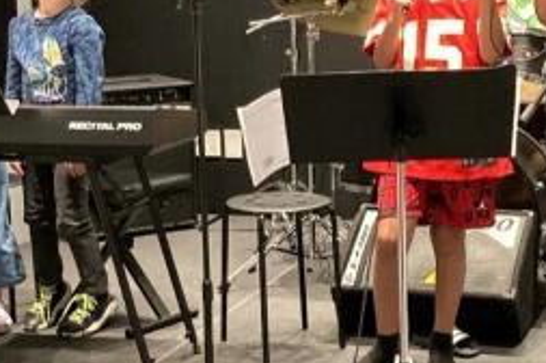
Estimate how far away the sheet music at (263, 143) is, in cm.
346.1
